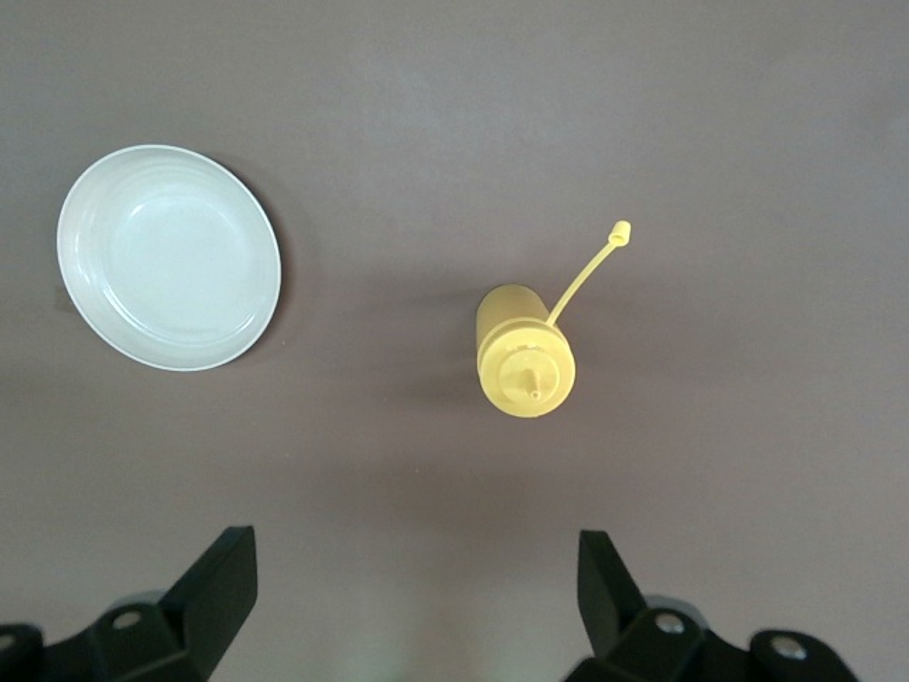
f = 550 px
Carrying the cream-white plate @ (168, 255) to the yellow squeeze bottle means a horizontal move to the right in the frame.
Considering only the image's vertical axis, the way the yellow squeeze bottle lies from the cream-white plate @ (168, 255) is down.
